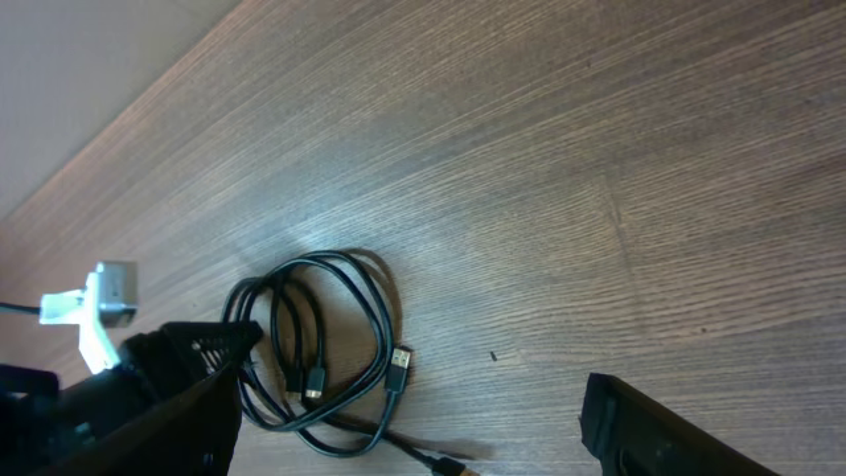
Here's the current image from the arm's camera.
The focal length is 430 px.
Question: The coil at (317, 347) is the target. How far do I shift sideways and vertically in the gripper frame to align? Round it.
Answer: Left by 3 in and down by 6 in

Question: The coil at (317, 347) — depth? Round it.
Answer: 14 in

